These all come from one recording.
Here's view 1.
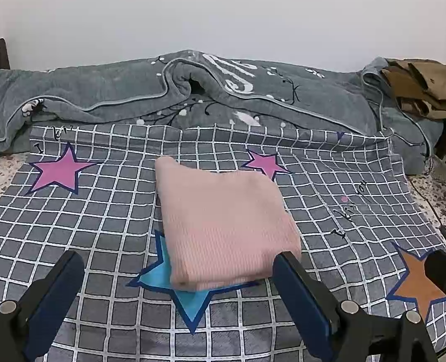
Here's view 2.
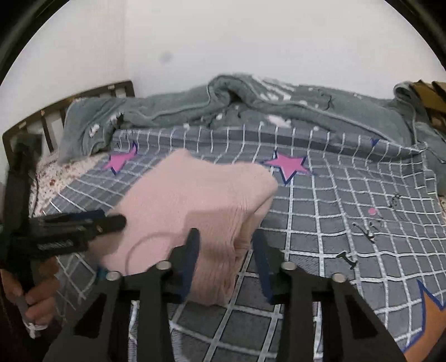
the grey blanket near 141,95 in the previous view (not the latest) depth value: 0.609 meters
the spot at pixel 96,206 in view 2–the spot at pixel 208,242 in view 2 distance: 0.284 meters
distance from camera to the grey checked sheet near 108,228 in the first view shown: 0.380 meters
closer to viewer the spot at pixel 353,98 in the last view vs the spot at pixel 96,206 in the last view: The spot at pixel 96,206 in the last view
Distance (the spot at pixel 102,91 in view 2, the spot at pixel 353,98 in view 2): 1.310 meters
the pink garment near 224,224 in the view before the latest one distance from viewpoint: 0.354 meters
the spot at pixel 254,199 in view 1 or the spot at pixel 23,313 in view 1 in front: The spot at pixel 23,313 in view 1
